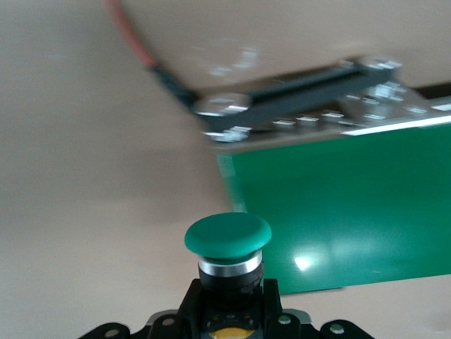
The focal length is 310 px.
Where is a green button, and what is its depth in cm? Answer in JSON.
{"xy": [224, 236], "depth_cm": 13.7}
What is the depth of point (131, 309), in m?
0.40
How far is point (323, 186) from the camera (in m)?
0.20
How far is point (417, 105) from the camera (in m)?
0.19
